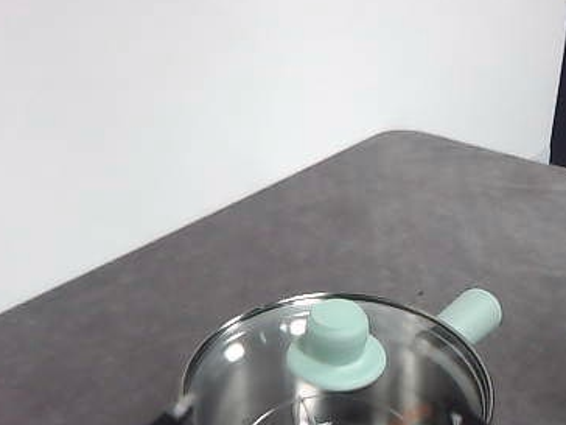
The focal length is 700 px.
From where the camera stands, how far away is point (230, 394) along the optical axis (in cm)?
36.0

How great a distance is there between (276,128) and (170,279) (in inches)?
10.58

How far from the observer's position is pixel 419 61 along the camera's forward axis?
1.090 metres

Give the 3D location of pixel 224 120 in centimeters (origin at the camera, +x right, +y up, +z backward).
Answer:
(-6.7, 10.6, -82.7)

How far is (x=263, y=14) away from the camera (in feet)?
2.699

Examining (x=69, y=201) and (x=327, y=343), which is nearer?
(x=327, y=343)

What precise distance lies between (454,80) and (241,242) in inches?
23.01

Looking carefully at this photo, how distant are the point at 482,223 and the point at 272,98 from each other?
294 millimetres

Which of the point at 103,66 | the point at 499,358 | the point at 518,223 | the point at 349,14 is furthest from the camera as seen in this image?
the point at 349,14

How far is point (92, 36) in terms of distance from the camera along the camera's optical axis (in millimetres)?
673

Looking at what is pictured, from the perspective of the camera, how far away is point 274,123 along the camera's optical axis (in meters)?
0.890

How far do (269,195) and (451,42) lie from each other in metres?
0.462

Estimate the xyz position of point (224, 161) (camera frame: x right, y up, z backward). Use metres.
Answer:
(-0.069, 0.061, -0.846)

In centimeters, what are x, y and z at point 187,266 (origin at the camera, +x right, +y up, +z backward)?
(-10.0, -5.7, -74.1)

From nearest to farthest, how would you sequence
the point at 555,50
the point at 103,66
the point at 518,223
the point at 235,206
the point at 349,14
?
the point at 103,66
the point at 518,223
the point at 235,206
the point at 349,14
the point at 555,50

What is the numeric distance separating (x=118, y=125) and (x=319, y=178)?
0.299m

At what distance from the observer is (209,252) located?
0.763 metres

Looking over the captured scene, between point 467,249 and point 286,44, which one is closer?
point 467,249

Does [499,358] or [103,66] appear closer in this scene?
[499,358]

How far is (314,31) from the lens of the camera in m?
0.895

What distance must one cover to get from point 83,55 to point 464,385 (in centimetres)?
47.9

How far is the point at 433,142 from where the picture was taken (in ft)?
3.354

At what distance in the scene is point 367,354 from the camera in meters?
0.346
